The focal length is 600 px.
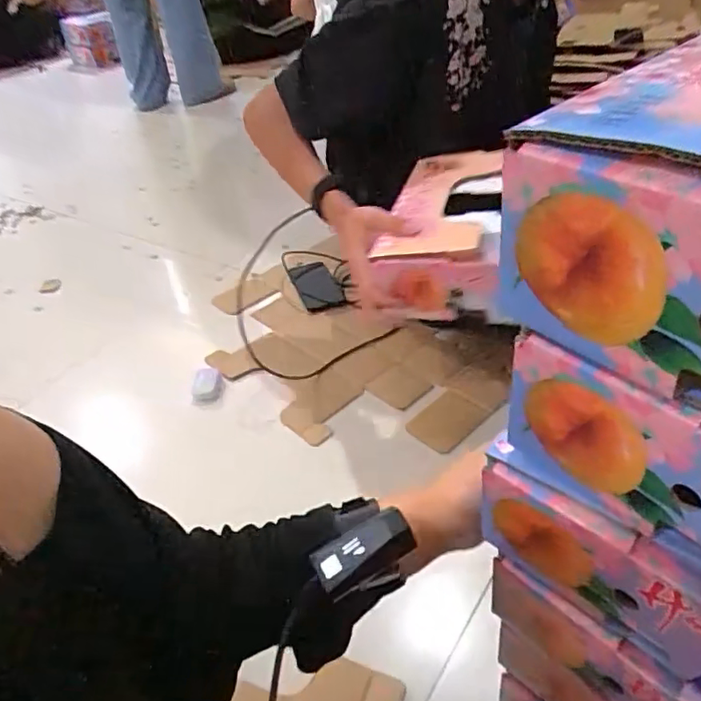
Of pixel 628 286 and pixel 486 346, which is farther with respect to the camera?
pixel 486 346

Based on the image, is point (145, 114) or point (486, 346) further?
point (145, 114)

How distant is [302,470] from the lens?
91.8 cm

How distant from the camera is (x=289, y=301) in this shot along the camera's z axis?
1182mm

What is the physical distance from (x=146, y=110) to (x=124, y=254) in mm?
1075

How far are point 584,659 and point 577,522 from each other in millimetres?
138

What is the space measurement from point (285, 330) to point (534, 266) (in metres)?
0.869

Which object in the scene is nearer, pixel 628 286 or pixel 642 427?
pixel 628 286

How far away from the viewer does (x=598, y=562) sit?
1.101ft

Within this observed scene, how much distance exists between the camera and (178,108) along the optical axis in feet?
6.876

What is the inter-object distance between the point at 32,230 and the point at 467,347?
46.83 inches

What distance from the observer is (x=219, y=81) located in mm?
2375

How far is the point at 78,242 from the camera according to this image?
1469mm

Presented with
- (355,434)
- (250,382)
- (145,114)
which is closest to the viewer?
(355,434)

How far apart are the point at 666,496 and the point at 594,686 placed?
0.214m

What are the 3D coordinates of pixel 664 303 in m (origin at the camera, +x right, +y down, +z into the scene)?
(0.117, -0.017, 0.222)

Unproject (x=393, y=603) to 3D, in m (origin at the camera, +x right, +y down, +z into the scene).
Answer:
(0.049, 0.293, 0.690)

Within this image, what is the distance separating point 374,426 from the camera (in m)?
0.909

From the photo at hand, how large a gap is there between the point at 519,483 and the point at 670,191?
0.202 meters

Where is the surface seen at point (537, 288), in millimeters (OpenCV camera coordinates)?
(84, -28, 268)

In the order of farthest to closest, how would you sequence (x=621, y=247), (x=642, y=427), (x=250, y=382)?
(x=250, y=382), (x=642, y=427), (x=621, y=247)

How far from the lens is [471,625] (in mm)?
672

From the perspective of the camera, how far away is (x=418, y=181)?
804 millimetres
